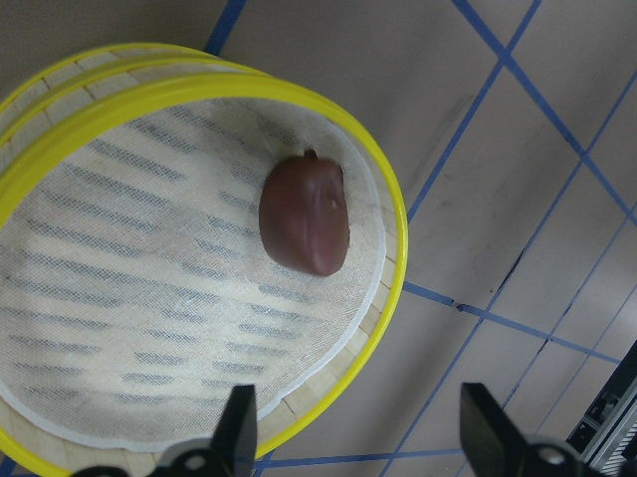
1. Camera distance of point (32,64)? A rough figure will do. Use a full sentence.
In camera coordinates, point (32,64) has a depth of 23 cm.
2. Find the distance between point (23,398) and the camera. A rough figure will do. Use a full sentence.
The estimated depth of point (23,398) from the camera is 21 cm.
3. Let me know the depth of point (539,237). A rough figure will do. Use a full sentence.
From the viewpoint of this photo, point (539,237) is 60 cm away.
4. Could you estimate how far point (389,202) is from the camera? A rough figure will do. Use a full sentence.
The camera sees point (389,202) at a depth of 25 cm.
